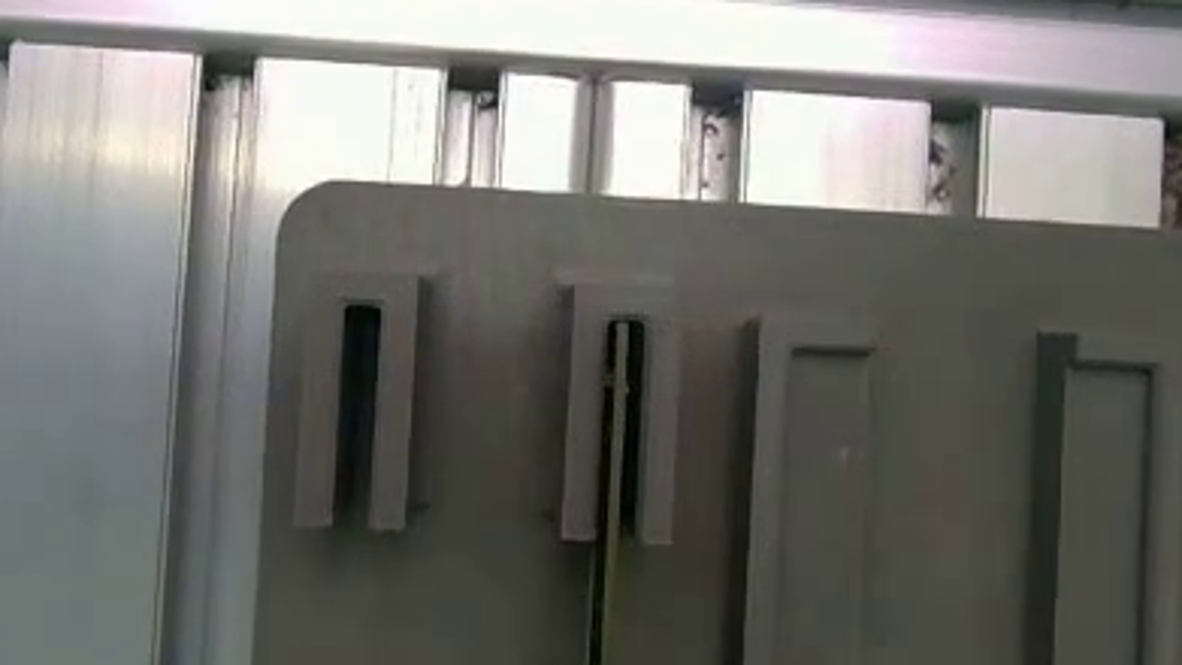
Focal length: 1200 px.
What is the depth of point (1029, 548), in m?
0.19
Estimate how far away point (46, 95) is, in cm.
19.4
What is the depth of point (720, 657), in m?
0.18
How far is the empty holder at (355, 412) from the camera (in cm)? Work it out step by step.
Actual size ≈ 1.5 cm
Edges: (300, 397), (412, 404)
Apparent size = √((412 - 300)² + (404 - 397)²) = 112 px
Depth = focal length · actual size / apparent size = 1200 · 1.5 / 112 = 16.1 cm
